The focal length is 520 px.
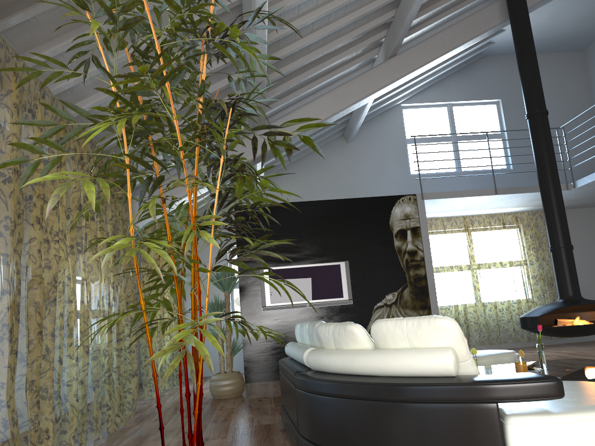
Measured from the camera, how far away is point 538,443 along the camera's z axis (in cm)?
197

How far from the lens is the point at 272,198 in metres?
9.60

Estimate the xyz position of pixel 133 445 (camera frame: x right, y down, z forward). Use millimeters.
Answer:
(-1226, 1664, 3847)

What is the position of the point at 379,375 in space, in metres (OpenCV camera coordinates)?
(0.39, 0.72, 2.45)

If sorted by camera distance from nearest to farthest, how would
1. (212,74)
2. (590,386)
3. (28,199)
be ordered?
(590,386) < (212,74) < (28,199)

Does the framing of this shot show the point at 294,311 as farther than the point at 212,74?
Yes

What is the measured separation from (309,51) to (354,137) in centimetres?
400

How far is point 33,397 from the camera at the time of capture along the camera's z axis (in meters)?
9.42

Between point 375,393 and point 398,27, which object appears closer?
point 375,393

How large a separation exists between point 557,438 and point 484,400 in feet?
0.92

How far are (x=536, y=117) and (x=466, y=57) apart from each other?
4249 millimetres

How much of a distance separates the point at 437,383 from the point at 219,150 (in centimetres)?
132

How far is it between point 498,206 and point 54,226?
8702mm

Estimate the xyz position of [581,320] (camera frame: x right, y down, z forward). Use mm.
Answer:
(3187, 1090, 5773)

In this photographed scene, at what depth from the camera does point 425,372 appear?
2.26 metres

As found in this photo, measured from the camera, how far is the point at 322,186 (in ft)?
31.9

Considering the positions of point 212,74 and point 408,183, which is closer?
point 212,74

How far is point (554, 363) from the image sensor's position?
13.6ft

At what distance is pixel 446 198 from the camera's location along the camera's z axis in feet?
26.5

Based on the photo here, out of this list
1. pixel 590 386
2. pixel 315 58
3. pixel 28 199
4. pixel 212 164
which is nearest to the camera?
pixel 212 164

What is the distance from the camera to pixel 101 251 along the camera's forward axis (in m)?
1.67

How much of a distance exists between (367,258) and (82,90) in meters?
4.87

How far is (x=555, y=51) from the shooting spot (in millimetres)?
10553
